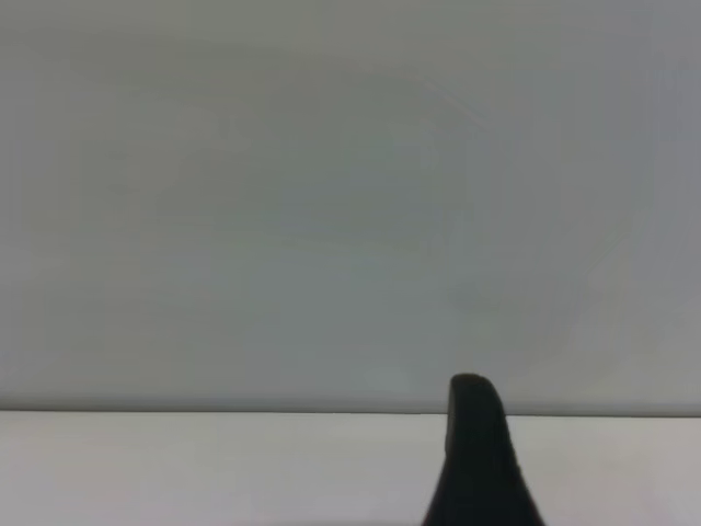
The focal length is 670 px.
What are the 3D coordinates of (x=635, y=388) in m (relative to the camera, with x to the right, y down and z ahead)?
(0.236, 0.100, 0.575)

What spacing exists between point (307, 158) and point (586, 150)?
18.0 centimetres

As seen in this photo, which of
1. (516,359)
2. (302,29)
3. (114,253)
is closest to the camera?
(302,29)

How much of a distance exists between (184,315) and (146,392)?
0.082m

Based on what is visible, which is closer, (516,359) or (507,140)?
(507,140)

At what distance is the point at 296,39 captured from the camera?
14.74 inches

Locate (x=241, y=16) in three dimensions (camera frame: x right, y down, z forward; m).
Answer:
(-0.063, -0.138, 0.366)

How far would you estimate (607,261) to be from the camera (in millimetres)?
490

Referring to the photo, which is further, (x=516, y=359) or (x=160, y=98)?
(x=516, y=359)

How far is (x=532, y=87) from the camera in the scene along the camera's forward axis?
406 mm

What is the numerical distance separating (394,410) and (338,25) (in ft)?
1.046

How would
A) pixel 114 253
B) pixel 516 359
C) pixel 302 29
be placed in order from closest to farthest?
pixel 302 29 < pixel 114 253 < pixel 516 359

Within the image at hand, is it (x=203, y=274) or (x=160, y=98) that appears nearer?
(x=160, y=98)

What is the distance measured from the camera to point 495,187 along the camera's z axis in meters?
0.445

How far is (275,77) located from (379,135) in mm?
72

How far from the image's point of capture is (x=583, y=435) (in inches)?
21.57

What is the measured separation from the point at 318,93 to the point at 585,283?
24.7 centimetres

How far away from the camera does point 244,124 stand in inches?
15.78

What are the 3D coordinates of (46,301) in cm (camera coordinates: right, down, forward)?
(-21.3, 2.1, 46.3)

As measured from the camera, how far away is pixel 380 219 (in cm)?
44.9

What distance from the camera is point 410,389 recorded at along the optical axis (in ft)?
1.801

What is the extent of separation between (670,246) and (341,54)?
27.8 centimetres

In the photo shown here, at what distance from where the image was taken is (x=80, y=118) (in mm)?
391
